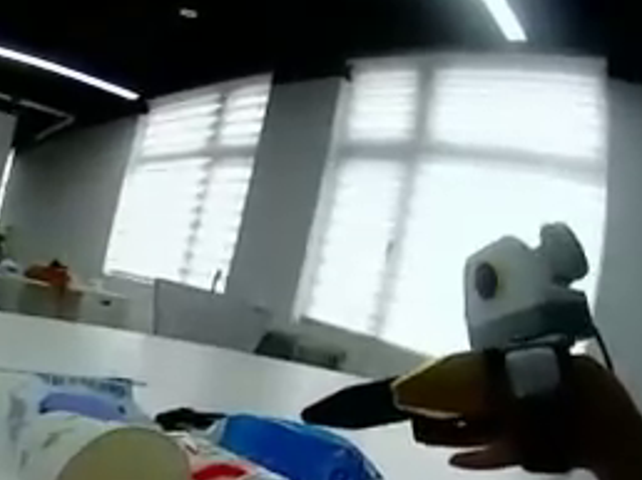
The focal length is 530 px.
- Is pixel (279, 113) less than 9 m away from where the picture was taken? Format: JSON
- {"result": true}
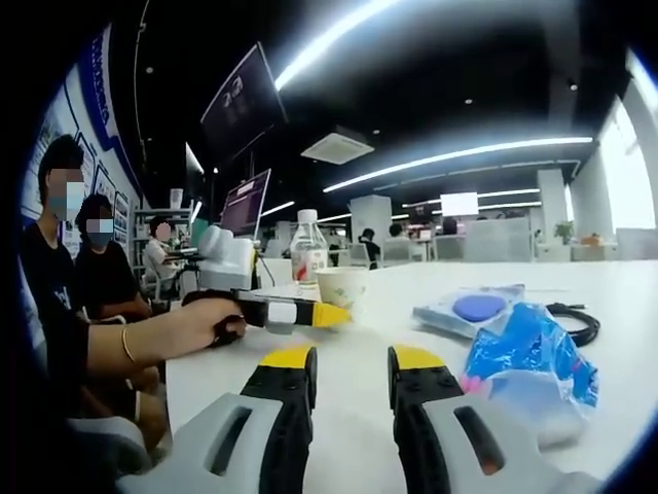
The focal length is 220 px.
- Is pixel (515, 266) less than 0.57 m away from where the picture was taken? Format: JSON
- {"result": false}
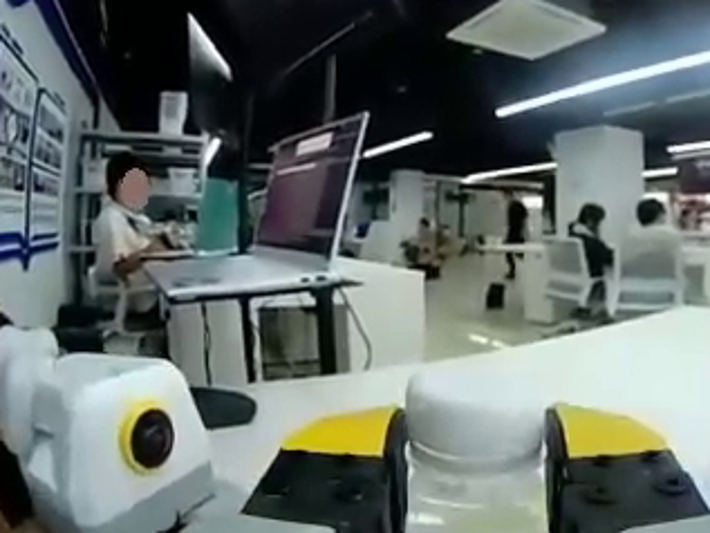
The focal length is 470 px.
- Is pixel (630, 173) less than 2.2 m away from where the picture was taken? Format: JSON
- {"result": false}
